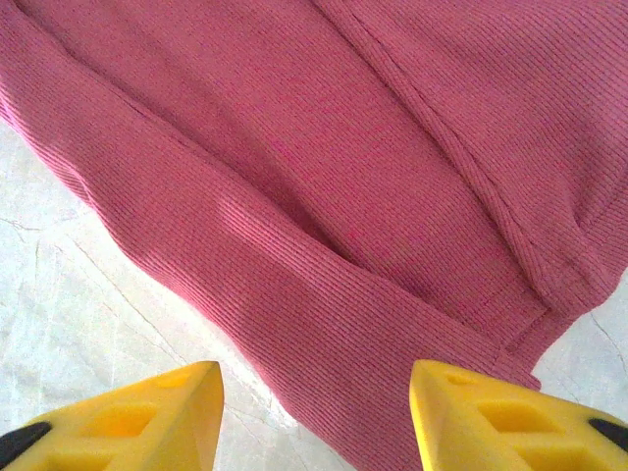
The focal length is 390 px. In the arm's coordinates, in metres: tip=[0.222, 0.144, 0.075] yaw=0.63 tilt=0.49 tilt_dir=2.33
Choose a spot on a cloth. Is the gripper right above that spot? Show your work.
Cloth: at (378, 185)
Where the gripper would land: (323, 339)
Gap right in the image ≈ 0.022 m
Gap up in the image ≈ 0.057 m
Image right, in the arm's axes = (cos(yaw), sin(yaw)) = (cos(0.63), sin(0.63)) = (0.808, 0.589)
Image up, in the arm's axes = (-sin(yaw), cos(yaw)) = (-0.589, 0.808)
Move = gap right · image right + gap up · image up = 0.022 · (0.808, 0.589) + 0.057 · (-0.589, 0.808) = (-0.016, 0.059) m
Target = tip + move = (0.222, 0.144) + (-0.016, 0.059) = (0.206, 0.203) m
Distance to move = √((-0.016)² + 0.059²) = 0.061 m
Lined up (within 0.02 m)? 0.061 ≥ 0.02, so no
